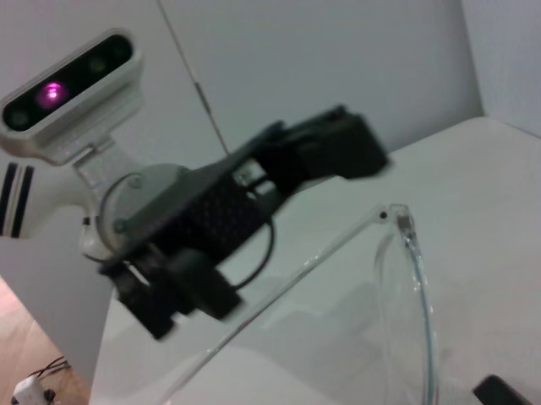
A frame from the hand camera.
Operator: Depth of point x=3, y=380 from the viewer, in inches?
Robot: 78.0 in
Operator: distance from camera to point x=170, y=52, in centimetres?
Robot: 63.8 cm
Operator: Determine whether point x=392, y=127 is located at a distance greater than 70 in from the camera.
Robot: no
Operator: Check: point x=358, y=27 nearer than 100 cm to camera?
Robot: yes
